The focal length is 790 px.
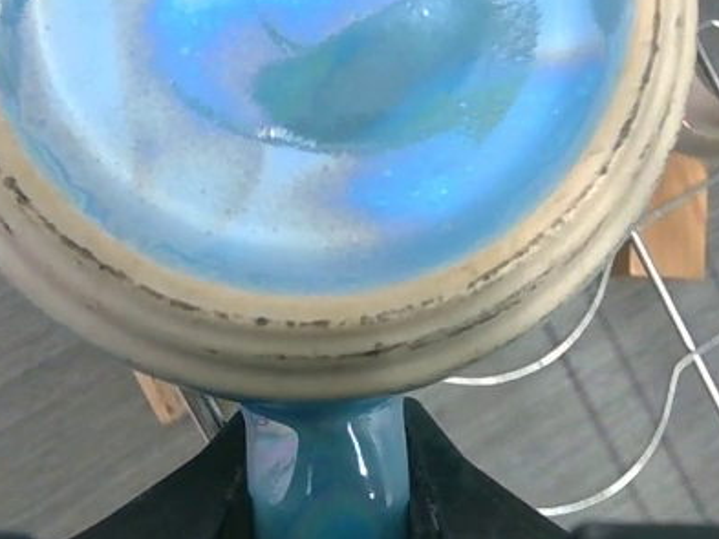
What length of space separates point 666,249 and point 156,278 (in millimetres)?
196

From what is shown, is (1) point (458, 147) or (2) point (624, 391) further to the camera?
(2) point (624, 391)

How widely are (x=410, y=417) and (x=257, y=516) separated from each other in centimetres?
3.9

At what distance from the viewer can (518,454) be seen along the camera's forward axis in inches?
9.89

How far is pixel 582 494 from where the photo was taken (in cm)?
25.3

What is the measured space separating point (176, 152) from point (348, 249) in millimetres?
20

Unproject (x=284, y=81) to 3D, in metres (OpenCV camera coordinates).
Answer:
(-0.008, -0.019, 0.081)

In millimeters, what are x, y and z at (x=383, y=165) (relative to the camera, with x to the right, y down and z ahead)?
(2, -10, 80)

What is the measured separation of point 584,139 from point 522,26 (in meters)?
0.013

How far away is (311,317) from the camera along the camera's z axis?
2.90 inches

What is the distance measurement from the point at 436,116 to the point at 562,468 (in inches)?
7.80

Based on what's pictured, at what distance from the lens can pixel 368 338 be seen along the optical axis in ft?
0.246

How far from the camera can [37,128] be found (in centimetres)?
7.7

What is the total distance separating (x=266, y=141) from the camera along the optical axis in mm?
80

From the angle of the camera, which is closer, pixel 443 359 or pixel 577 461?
pixel 443 359

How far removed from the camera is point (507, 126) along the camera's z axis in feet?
0.263

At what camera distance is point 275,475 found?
0.094 meters

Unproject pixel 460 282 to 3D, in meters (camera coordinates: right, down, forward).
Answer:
(0.010, 0.001, 0.075)

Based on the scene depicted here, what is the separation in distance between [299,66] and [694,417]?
0.737ft

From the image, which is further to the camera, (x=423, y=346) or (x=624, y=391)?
(x=624, y=391)

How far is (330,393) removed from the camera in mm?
78
